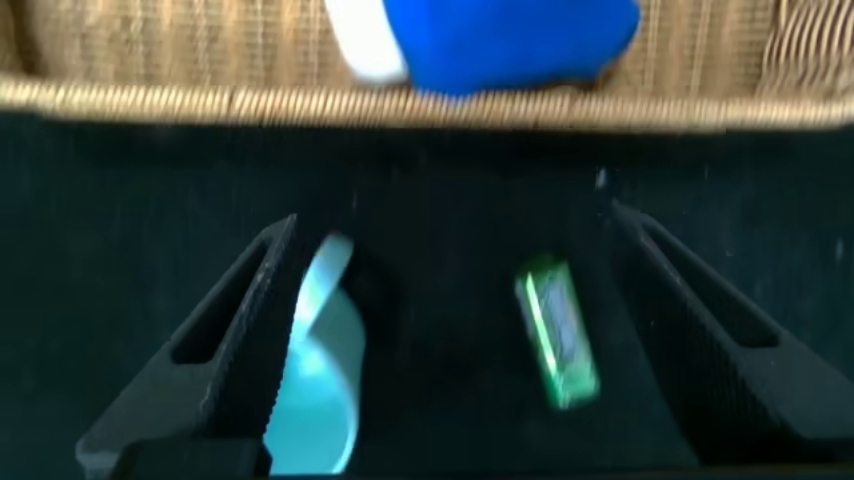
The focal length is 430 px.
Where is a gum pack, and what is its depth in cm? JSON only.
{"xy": [558, 332], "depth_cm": 24.2}
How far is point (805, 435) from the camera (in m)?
0.062
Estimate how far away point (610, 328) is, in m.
0.264
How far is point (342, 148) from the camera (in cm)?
23.5
